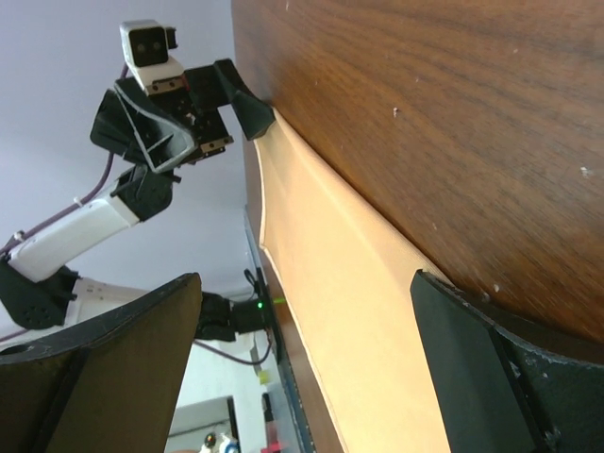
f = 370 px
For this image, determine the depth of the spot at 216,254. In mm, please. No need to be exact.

988 mm

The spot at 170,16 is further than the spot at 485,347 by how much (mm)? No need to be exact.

533 mm

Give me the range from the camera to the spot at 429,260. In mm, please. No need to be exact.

150 mm

